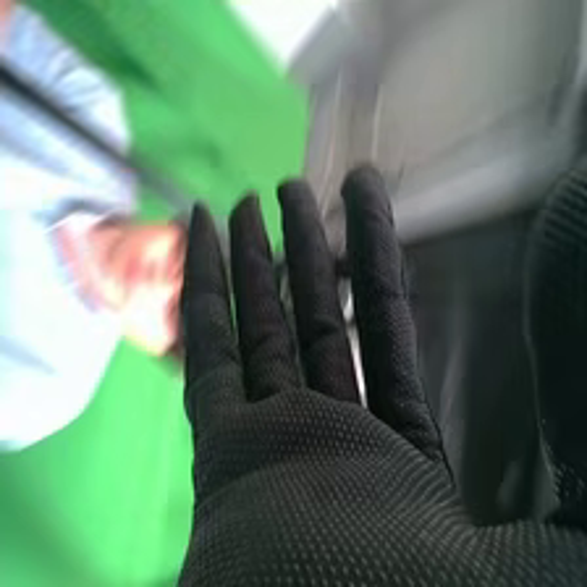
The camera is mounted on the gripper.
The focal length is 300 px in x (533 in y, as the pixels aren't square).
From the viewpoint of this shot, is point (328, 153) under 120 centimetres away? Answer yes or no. No.
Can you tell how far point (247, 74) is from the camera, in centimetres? About 157.1 centimetres.
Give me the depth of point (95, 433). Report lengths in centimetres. About 92.9 centimetres.
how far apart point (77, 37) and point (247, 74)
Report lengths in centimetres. About 74.6 centimetres.
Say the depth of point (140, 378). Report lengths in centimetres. About 102.3 centimetres.
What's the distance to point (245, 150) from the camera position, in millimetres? About 1498 millimetres.
